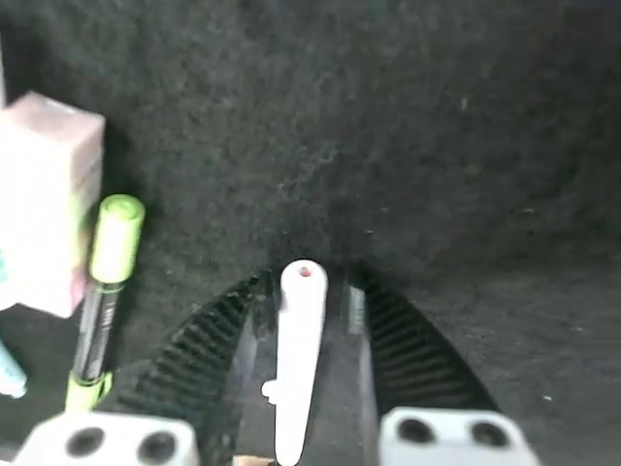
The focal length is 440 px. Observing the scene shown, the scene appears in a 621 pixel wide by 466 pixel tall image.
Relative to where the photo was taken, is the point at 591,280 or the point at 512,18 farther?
the point at 591,280

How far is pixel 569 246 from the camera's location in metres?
0.103

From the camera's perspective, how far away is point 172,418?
82mm

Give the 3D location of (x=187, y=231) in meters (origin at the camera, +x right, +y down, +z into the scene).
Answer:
(-0.032, 0.001, 0.118)

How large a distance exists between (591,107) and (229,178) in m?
0.074

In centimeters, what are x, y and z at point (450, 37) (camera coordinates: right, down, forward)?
(2.5, -3.3, 7.6)

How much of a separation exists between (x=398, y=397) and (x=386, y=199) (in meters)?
0.042

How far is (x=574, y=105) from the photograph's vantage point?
0.264 feet

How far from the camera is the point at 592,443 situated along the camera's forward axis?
0.166m

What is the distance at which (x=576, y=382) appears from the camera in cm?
13.9

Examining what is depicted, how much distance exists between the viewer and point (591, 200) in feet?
0.308

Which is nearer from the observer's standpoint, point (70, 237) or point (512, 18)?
point (512, 18)

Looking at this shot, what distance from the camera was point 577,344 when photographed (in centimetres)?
12.6

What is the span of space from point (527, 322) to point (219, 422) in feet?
0.285

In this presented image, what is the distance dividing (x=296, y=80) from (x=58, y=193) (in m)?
0.058

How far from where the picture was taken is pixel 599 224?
9.8cm
